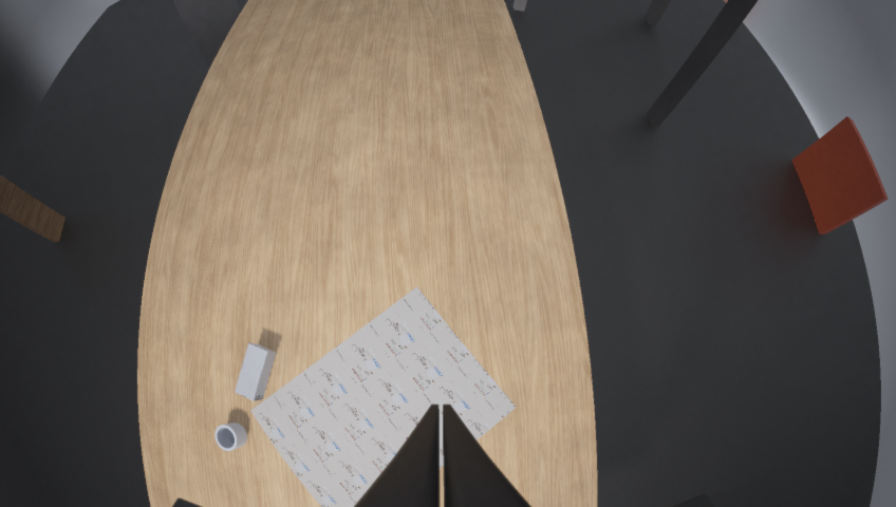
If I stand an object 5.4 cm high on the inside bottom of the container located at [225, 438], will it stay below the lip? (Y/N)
N
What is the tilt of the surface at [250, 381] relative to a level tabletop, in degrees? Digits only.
0
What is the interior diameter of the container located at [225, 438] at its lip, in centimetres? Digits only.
2.9
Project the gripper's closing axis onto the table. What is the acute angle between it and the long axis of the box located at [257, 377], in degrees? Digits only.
74
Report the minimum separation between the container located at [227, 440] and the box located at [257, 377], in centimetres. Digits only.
5.0
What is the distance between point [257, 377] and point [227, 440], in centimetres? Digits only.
11.9
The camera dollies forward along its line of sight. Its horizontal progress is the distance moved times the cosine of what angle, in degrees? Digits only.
71
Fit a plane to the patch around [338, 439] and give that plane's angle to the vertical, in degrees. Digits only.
90
